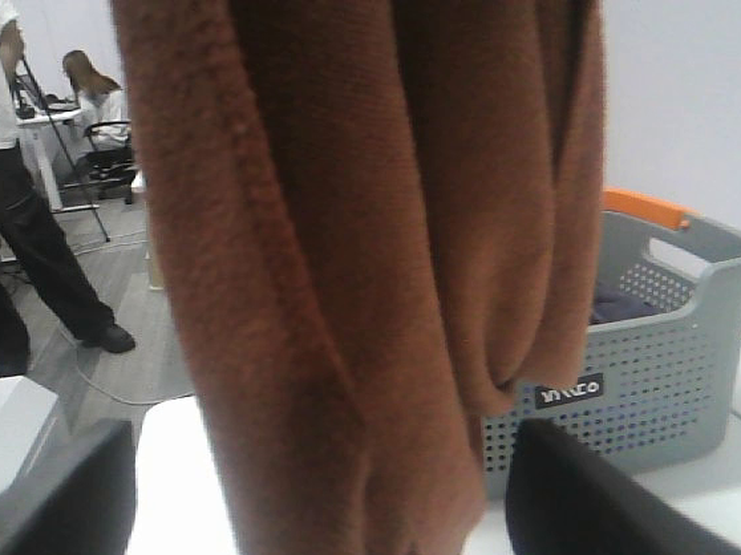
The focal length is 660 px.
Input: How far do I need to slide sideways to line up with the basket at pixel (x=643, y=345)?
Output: Right by 240 mm.
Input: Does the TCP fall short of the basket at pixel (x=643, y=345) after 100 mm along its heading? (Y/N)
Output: Y.
